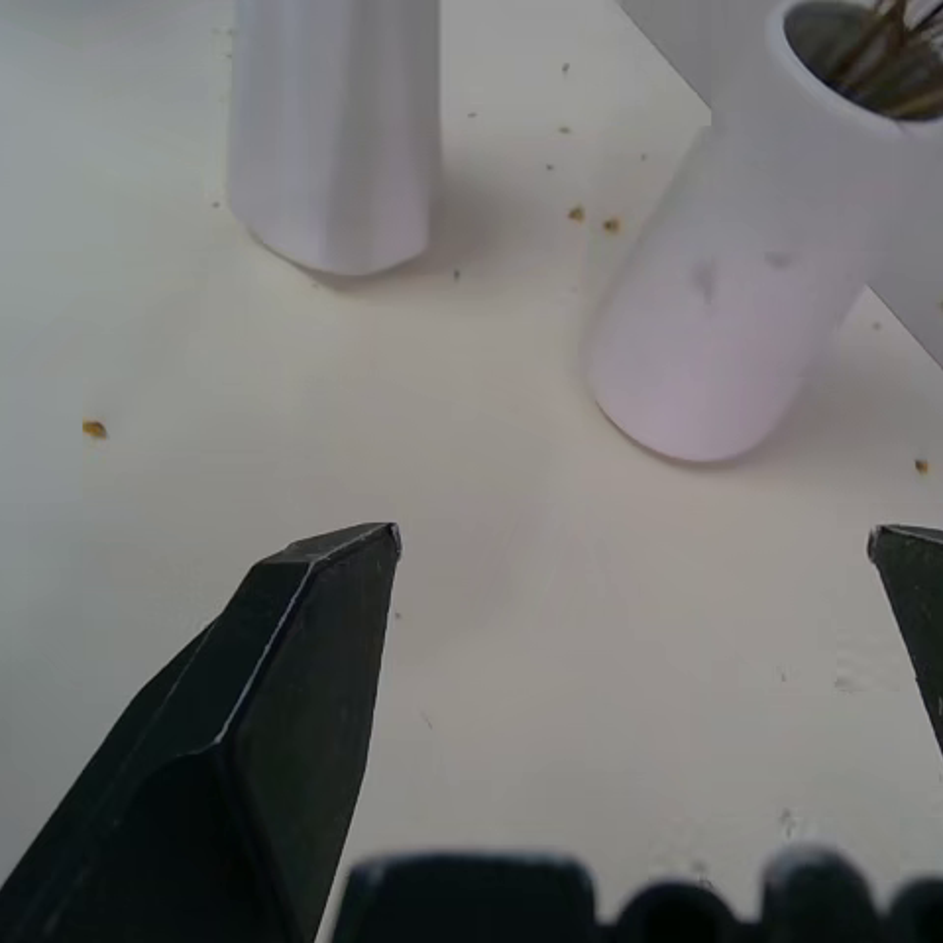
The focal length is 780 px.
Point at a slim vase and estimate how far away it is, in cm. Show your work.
Pixel: (334, 148)
Edges: (230, 137), (439, 137)
Size in pixels = 439 - 230 = 209 px
Real size ≈ 6.7 cm
Distance = focal length · real size / size in pixels = 780 · 6.7 / 209 = 25.0 cm
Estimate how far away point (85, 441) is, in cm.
23.0
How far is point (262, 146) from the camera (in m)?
0.246
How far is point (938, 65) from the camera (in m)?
0.186
